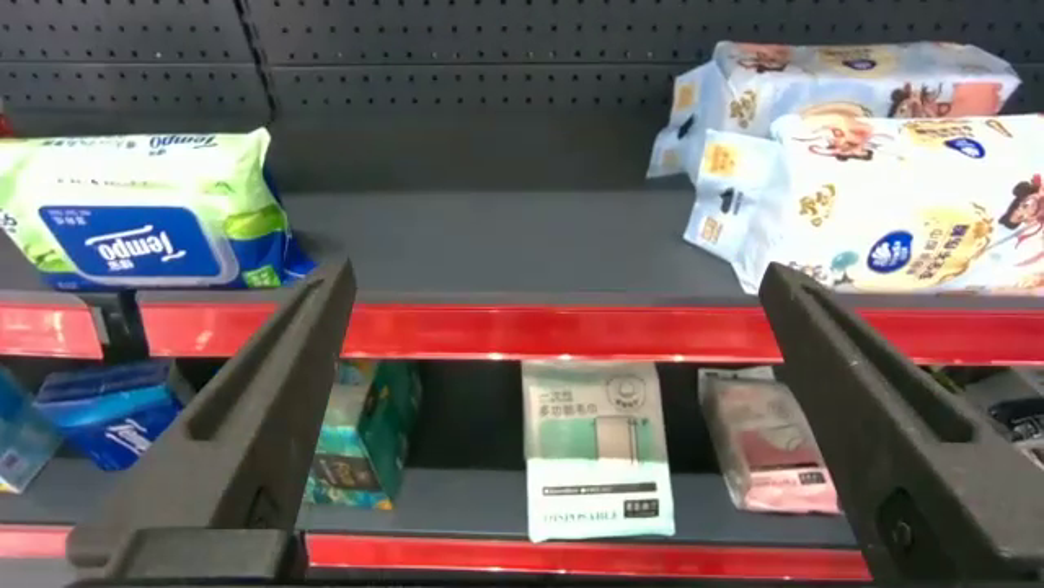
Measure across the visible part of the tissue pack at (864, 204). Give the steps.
Physical span ~ 10.4 cm
Opposite edges: (864, 120), (864, 291)
Span in the image = 291 - 120 = 171 px
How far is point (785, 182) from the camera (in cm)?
30.5
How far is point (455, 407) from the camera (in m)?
0.784
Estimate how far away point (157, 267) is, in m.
0.366
